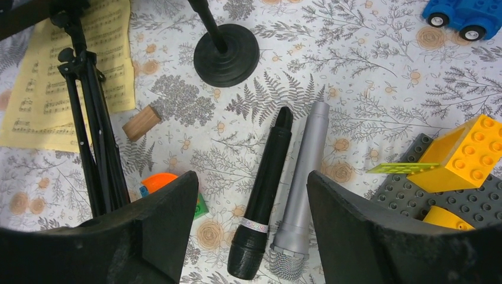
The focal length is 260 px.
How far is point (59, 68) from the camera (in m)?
0.419
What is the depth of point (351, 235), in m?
0.082
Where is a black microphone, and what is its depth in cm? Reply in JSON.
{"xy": [266, 184], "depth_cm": 34.1}
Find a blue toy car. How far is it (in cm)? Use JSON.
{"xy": [459, 14], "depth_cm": 34.7}
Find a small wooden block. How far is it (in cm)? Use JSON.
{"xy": [142, 122], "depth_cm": 41.7}
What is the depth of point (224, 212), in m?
0.372
